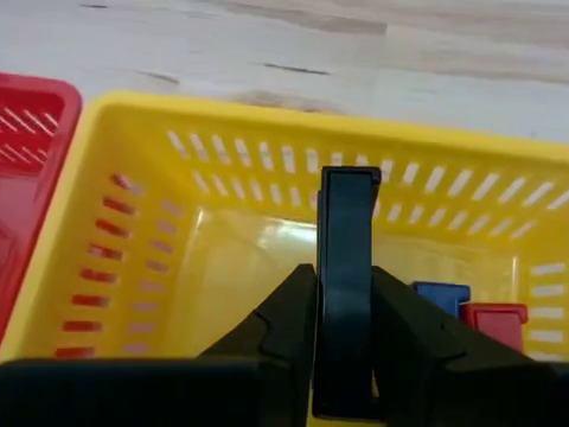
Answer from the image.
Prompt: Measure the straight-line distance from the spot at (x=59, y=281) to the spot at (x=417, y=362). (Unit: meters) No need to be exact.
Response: 0.09

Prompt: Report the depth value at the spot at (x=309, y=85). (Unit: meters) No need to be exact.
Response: 0.17

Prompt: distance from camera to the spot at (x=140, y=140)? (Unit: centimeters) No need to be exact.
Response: 12

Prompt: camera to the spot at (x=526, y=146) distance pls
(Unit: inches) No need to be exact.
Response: 4

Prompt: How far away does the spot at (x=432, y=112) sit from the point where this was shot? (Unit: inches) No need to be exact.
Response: 6

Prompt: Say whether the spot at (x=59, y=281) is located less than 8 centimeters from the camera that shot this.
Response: nope

